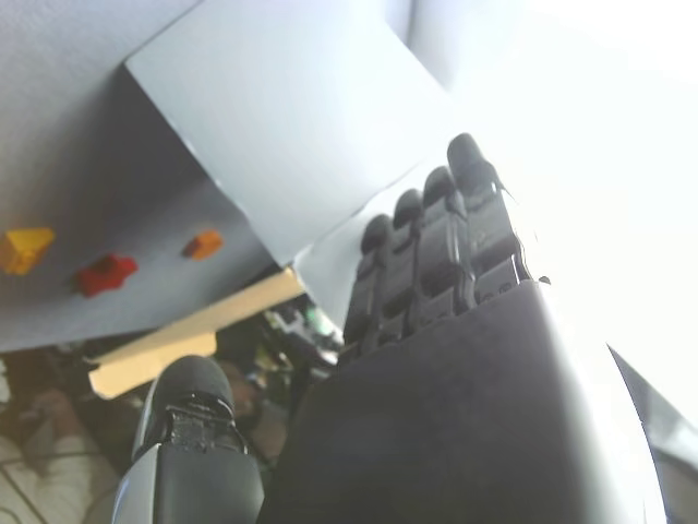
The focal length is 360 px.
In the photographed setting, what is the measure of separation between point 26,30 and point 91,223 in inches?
7.48

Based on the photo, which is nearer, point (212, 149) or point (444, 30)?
point (212, 149)

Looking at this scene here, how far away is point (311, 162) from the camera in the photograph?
8.28 inches

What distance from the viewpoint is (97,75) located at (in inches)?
8.44

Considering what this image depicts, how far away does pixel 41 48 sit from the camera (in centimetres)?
18.1

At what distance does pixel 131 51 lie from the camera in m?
0.217

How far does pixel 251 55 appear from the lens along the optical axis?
0.217 meters

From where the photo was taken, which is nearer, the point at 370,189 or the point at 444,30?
the point at 370,189

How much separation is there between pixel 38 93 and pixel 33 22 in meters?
0.043

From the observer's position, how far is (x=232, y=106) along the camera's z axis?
214 mm

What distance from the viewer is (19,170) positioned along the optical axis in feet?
0.755

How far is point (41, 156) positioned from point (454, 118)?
27.1 cm

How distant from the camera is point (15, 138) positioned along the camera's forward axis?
211 millimetres

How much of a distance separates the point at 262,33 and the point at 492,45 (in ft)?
0.790

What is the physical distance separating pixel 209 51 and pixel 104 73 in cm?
6.7

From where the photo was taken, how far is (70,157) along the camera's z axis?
9.85 inches

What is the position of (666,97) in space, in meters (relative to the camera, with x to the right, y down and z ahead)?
(0.237, -0.146, 0.284)

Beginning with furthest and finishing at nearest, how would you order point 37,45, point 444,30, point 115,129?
point 444,30
point 115,129
point 37,45

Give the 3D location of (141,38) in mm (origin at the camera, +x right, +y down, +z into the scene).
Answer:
(-141, -146, 214)

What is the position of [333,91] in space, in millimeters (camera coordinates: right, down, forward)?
(-24, -112, 215)

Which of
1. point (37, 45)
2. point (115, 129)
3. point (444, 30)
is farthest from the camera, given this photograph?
point (444, 30)

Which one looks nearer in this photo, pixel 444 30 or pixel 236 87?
pixel 236 87

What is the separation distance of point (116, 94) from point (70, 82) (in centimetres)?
2.9
